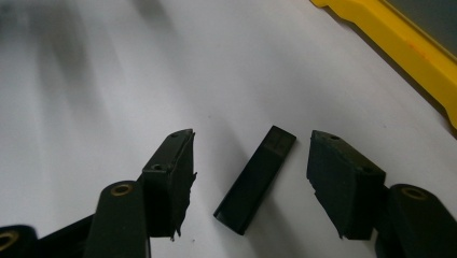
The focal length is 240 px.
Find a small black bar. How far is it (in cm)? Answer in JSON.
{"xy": [238, 206], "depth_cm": 12.0}
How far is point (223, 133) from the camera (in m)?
0.148
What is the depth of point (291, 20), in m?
0.178
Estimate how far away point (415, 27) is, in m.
0.131
